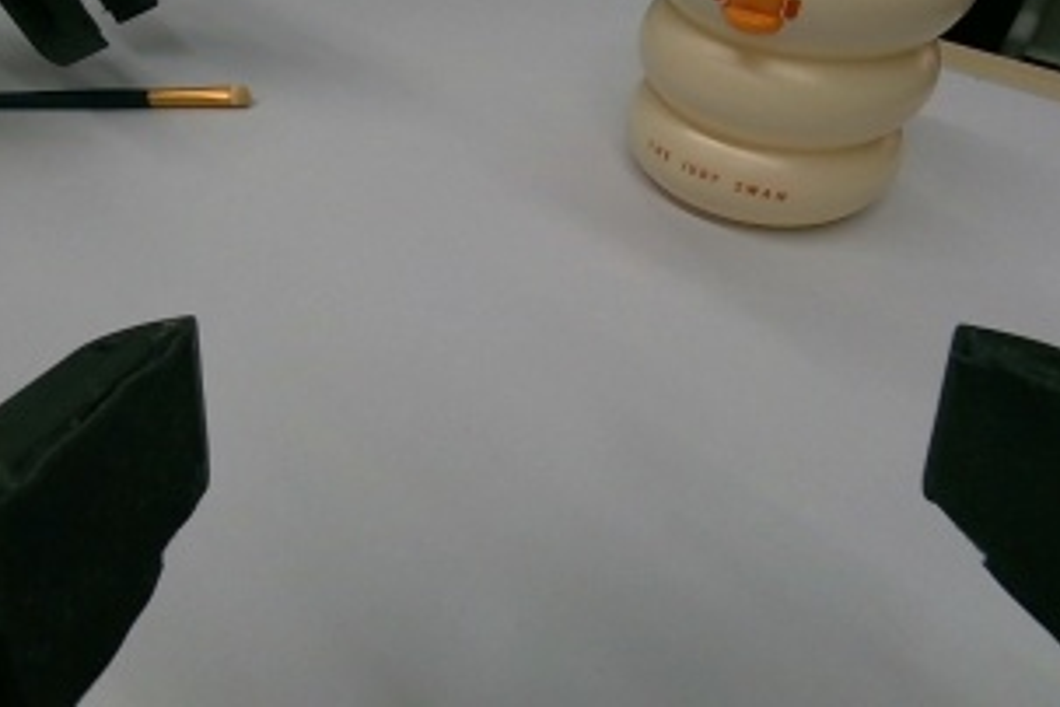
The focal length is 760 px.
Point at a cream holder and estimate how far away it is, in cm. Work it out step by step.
Pixel: (781, 103)
Opposite edges: (643, 60), (919, 106)
Size in the image = √((919 − 643)² + (106 − 60)²) = 280 px
True size ≈ 9.1 cm
Depth = focal length × true size / size in the image = 760 × 9.1 / 280 = 24.7 cm
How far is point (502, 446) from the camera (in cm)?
20.2
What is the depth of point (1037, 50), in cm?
142.4
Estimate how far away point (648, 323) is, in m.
0.238
